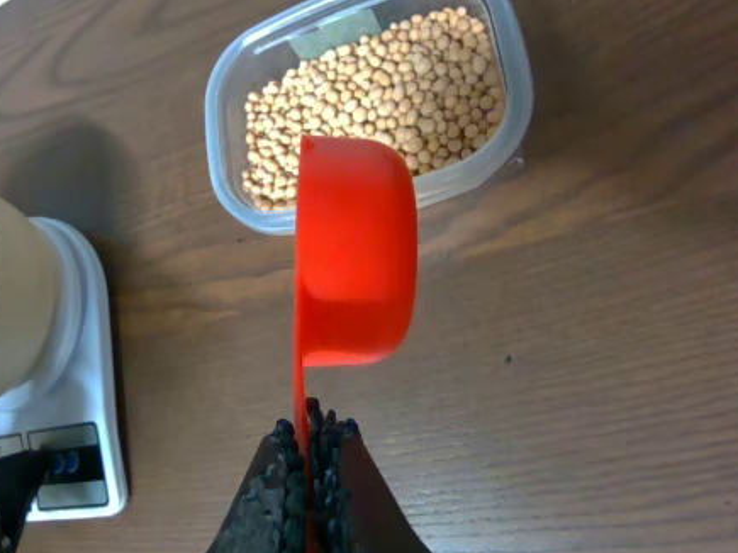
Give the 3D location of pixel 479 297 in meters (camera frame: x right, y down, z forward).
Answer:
(0.057, 0.011, 0.304)

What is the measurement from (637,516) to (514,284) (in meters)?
0.119

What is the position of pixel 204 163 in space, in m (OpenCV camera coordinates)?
(-0.115, -0.079, 0.374)

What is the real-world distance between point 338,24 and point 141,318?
231 mm

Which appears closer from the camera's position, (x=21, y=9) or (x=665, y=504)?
(x=665, y=504)

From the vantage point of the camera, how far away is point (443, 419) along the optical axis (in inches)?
11.78

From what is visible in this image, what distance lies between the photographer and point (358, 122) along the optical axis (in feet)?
0.929

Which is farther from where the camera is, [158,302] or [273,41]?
[158,302]

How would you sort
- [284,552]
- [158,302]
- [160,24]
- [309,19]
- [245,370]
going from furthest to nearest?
1. [160,24]
2. [158,302]
3. [245,370]
4. [309,19]
5. [284,552]

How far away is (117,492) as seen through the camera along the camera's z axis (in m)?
0.338

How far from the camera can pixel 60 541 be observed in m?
0.363

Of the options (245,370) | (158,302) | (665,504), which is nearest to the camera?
(665,504)

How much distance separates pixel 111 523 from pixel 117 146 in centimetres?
27.4

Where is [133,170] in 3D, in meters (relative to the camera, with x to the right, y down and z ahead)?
(-0.177, -0.080, 0.394)

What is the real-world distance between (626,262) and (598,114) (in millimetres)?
79

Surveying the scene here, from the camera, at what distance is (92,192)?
403 mm

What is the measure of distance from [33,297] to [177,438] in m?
0.128

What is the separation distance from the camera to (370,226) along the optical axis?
105 millimetres

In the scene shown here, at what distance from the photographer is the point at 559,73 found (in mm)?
311

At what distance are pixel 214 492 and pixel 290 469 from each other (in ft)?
0.934

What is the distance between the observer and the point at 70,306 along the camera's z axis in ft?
1.135

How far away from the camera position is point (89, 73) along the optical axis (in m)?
0.424

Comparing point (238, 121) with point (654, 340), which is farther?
point (238, 121)
